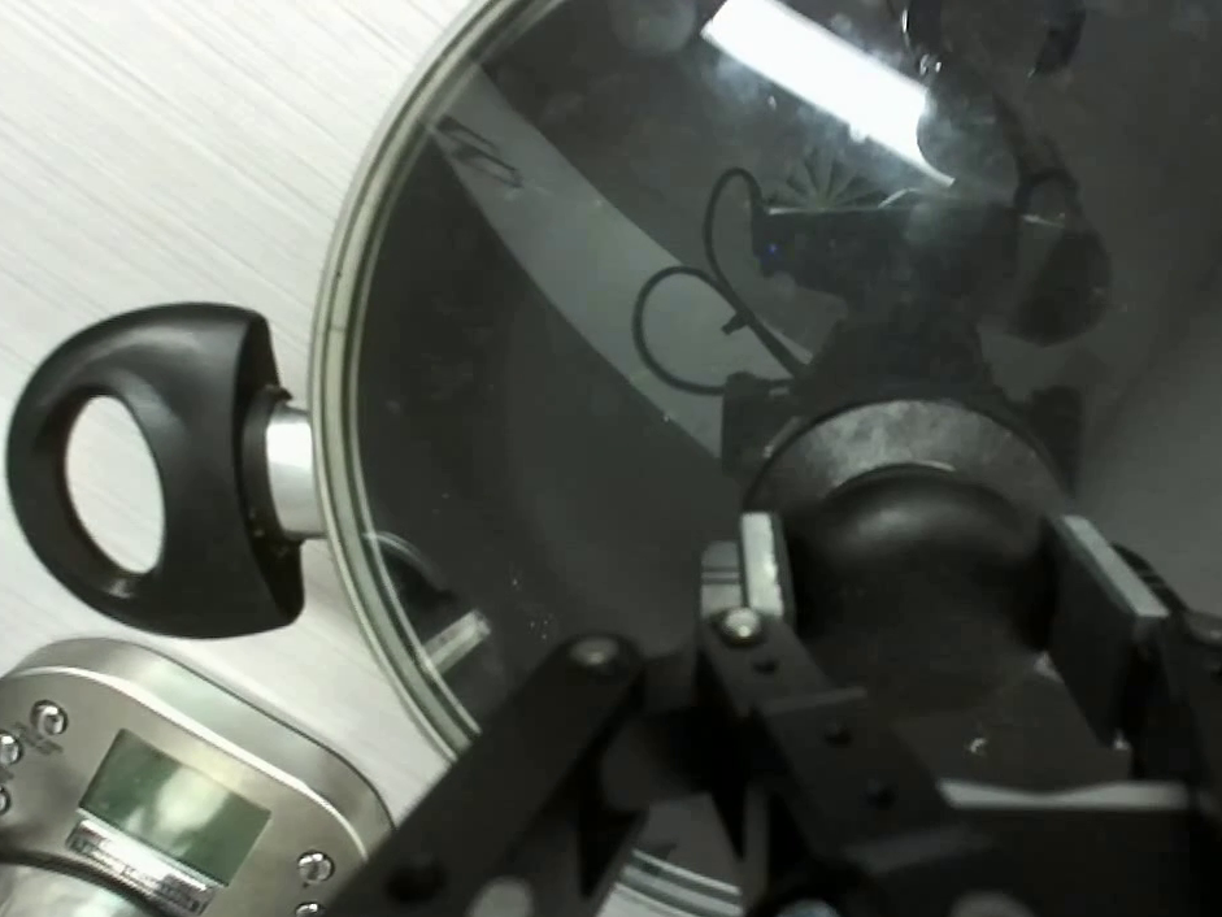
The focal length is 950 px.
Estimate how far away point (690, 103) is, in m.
0.181
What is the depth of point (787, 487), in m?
0.171
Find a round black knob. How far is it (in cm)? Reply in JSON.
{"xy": [921, 518], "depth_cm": 15.5}
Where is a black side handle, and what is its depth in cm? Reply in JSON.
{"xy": [192, 456], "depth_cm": 21.4}
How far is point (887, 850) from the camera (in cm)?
8.1
